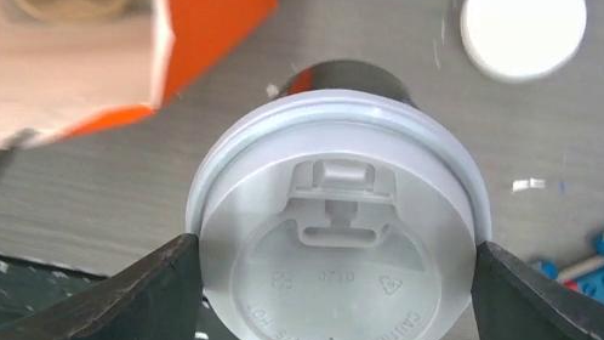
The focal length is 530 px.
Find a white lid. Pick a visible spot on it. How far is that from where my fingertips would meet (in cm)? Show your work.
Where the fingertips would meet: at (337, 252), depth ≈ 14.9 cm
White lid: at (523, 11), depth ≈ 39.9 cm
Forward = object depth - fingertip depth = 39.9 - 14.9 = 25.0 cm
Right of the fingertips ≈ 13.7 cm
Down from the fingertips ≈ -15.3 cm
Distance = √(forward² + right² + down²) = √(25.0² + 13.7² + (-15.3)²) = 32.4 cm
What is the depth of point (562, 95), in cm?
44.1
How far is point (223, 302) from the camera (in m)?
0.14
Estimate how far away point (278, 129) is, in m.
0.13
